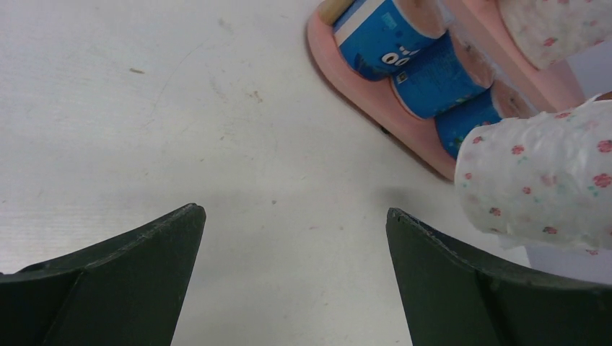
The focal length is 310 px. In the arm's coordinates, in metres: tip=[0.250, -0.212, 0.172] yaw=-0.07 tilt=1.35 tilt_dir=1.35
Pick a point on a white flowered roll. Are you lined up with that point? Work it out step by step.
White flowered roll: at (534, 172)
Going straight down, the gripper lands at: (193, 258)
Gap right in the image ≈ 0.181 m
Gap up in the image ≈ 0.054 m
Image right, in the arm's axes = (cos(yaw), sin(yaw)) = (cos(-0.07), sin(-0.07)) = (0.998, -0.070)
Image up, in the arm's axes = (-sin(yaw), cos(yaw)) = (0.070, 0.998)
Move = gap right × image right + gap up × image up = 0.181 × (0.998, -0.070) + 0.054 × (0.070, 0.998) = (0.184, 0.041) m
Target = tip + move = (0.250, -0.212) + (0.184, 0.041) = (0.434, -0.171) m
Distance to move = √(0.184² + 0.041²) = 0.189 m
Lined up (within 0.02 m)? 0.189 ≥ 0.02, so no
